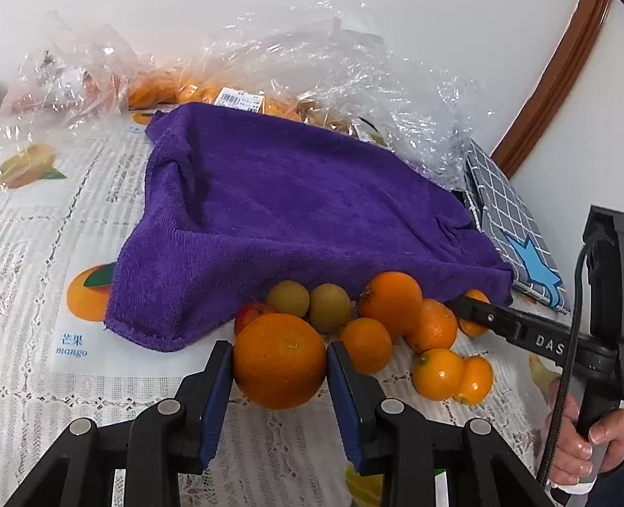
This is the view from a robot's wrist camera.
> Work out how far the spot at (x=31, y=222) is from the camera's viewpoint. Tell me briefly.
13.7 centimeters.
> Tell which is farther away: the spot at (x=48, y=427) or the spot at (x=317, y=296). Answer in a sentence.
The more distant is the spot at (x=317, y=296).
> how far is the spot at (x=503, y=248) from the spot at (x=147, y=361) in real life
Tell me briefly.
Estimated: 43.6 centimeters.
> With the spot at (x=306, y=208) as zero, what's the depth of the spot at (x=531, y=198)? Tell me briefly.
Close to 34.1 centimeters.
> Compare the spot at (x=503, y=248) with the spot at (x=147, y=361): which one is closer to the camera? Tell me briefly.
Looks like the spot at (x=147, y=361).
